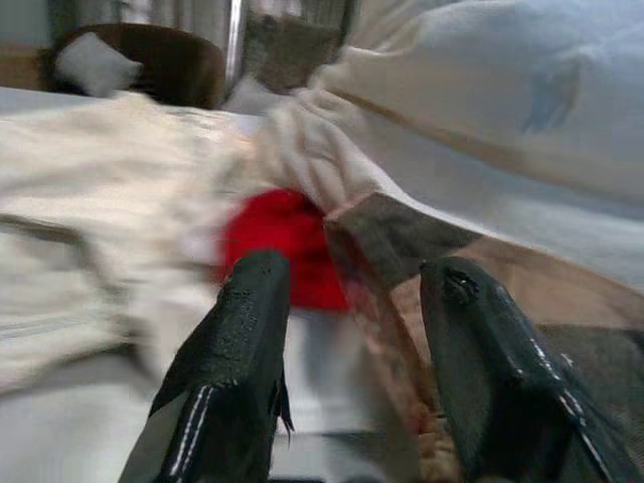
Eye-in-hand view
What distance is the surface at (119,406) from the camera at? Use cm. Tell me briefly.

In this image, the depth of the surface at (119,406) is roughly 18.4 centimeters.

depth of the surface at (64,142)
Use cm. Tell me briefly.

The z-distance from the camera to the surface at (64,142) is 32.1 centimeters.

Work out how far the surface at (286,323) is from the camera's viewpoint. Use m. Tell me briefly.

The camera sees the surface at (286,323) at a depth of 0.092 meters.

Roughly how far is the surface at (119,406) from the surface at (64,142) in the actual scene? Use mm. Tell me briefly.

The surface at (119,406) and the surface at (64,142) are 235 millimeters apart.

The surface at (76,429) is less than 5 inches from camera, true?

no

